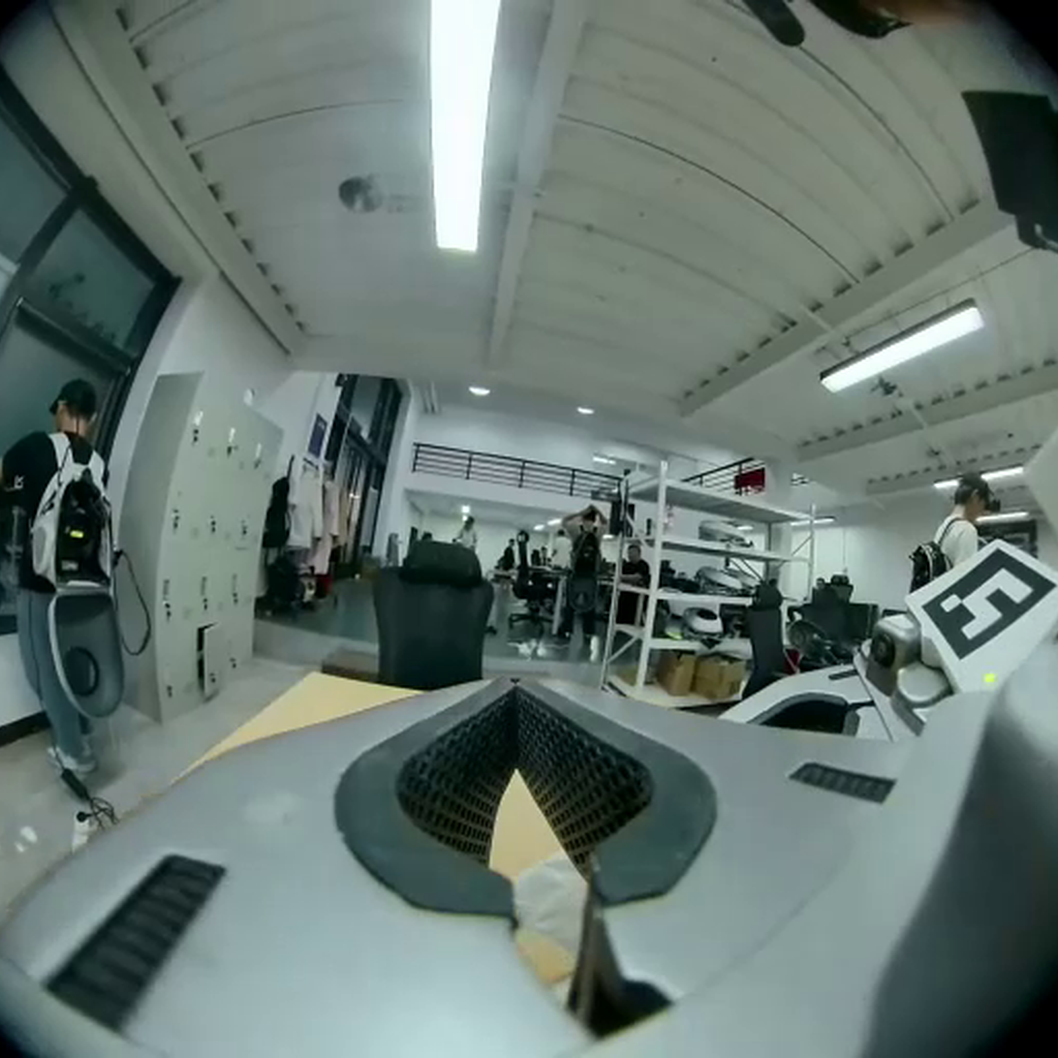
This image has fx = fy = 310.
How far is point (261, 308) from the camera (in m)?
1.679
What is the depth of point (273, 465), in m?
1.917
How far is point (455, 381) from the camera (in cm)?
260.7
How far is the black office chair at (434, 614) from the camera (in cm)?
126.2
